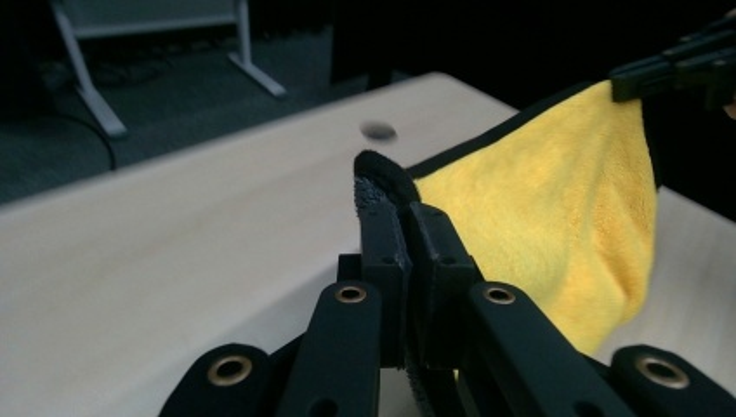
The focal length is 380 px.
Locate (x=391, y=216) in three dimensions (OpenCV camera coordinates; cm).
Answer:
(0.7, 0.2, 10.7)

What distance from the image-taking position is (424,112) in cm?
56.1

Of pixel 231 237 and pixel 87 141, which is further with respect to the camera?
pixel 87 141

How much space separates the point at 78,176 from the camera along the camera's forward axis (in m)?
1.410

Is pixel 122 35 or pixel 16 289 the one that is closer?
pixel 16 289

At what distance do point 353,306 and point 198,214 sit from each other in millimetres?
328

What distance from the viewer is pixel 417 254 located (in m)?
0.091

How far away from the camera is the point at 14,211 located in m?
0.329

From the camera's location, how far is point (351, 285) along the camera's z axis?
0.075 m

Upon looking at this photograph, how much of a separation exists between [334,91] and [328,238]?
1965mm

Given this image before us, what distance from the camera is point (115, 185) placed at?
0.369 m

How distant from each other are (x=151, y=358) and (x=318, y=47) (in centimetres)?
268.2

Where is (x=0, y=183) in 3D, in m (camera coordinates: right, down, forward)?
(-1.306, -0.091, 1.331)

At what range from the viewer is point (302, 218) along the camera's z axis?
0.371m

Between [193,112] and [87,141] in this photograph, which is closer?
[87,141]

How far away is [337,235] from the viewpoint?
1.177 ft

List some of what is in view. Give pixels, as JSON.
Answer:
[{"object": "cloth", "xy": [556, 190]}]

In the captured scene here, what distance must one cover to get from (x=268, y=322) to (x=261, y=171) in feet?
0.608
